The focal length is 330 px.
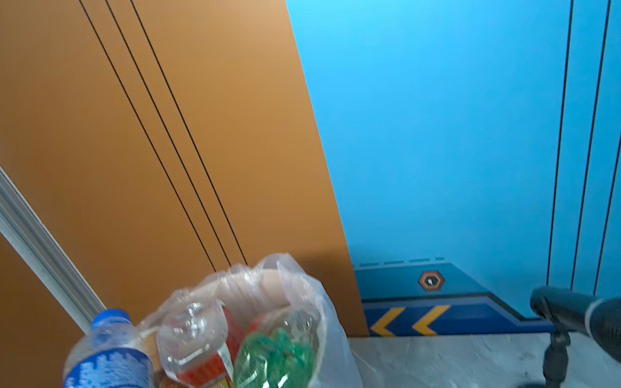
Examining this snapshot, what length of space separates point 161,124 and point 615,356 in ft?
1.968

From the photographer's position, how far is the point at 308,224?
0.568 m

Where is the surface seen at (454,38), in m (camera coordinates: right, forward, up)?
(0.174, 0.394, 0.175)

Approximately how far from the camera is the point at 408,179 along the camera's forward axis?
19.16 inches

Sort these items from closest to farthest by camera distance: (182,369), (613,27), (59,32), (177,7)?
(182,369)
(613,27)
(177,7)
(59,32)

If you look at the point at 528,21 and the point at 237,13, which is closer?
the point at 528,21

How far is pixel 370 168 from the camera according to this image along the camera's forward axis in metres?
0.495

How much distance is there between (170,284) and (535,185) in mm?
695

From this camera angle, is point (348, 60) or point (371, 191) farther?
point (371, 191)

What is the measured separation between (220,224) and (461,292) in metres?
0.444

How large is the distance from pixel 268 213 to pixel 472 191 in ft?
1.085

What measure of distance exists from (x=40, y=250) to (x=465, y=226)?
812mm

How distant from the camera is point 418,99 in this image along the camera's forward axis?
1.426 feet

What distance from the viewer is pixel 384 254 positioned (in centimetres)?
55.5

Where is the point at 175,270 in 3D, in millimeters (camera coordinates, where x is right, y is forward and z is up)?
(-266, 700, -147)

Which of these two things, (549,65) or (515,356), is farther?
(515,356)

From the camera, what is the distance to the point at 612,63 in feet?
1.167

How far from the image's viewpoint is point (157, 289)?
2.423 feet

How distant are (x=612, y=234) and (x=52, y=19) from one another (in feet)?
2.779

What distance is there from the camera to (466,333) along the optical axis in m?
0.573

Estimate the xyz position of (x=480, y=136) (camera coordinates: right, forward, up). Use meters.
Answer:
(0.232, 0.432, 0.073)

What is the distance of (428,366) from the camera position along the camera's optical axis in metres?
0.533

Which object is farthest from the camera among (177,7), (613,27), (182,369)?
(177,7)
